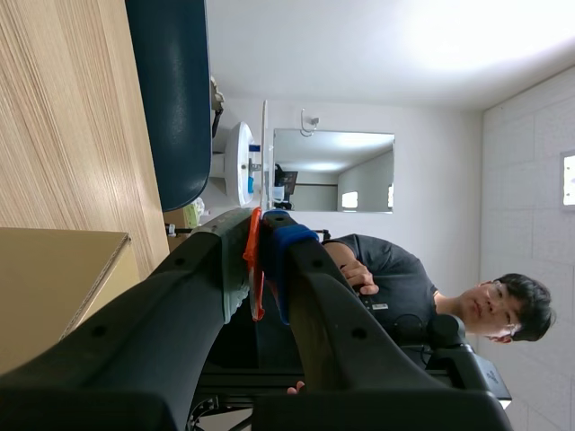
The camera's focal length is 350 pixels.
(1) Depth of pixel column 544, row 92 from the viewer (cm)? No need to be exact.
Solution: 205cm
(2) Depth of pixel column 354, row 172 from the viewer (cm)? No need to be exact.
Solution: 283cm
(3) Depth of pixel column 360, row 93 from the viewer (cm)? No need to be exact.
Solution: 243cm
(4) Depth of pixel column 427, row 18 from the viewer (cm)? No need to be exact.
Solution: 153cm
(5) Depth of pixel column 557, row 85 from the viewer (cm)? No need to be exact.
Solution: 196cm
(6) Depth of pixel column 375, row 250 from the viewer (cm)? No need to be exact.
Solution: 107cm
